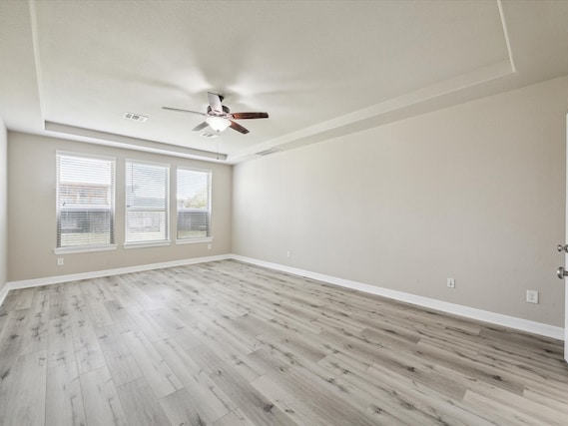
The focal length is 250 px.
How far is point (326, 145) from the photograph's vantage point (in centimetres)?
460

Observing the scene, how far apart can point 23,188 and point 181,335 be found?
3925 millimetres

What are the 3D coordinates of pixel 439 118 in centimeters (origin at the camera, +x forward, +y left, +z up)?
(328, -198, 121)

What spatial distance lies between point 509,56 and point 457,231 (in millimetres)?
1849

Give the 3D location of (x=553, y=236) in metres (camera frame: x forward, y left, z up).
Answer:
(2.59, -2.68, -0.24)

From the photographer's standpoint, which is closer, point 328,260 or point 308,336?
point 308,336

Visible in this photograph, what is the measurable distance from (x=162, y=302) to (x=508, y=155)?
4569mm

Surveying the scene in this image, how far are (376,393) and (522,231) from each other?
238 centimetres

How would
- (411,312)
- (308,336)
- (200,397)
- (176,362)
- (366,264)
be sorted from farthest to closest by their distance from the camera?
(366,264)
(411,312)
(308,336)
(176,362)
(200,397)

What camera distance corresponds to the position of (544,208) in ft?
8.63

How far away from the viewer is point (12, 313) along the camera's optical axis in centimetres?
302

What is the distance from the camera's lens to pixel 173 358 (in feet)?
7.03

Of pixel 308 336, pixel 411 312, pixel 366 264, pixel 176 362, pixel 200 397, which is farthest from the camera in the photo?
pixel 366 264

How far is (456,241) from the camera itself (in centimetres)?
318

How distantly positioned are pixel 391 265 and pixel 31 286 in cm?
574

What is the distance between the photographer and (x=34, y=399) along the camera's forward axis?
5.40 ft

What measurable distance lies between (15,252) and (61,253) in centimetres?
57

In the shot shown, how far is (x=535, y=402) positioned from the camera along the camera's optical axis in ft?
5.59

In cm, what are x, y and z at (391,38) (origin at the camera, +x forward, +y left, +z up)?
(214, -89, 146)

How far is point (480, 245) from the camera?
301cm

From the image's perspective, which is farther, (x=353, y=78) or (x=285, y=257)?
(x=285, y=257)

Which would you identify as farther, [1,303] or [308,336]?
[1,303]

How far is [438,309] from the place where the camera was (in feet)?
10.7
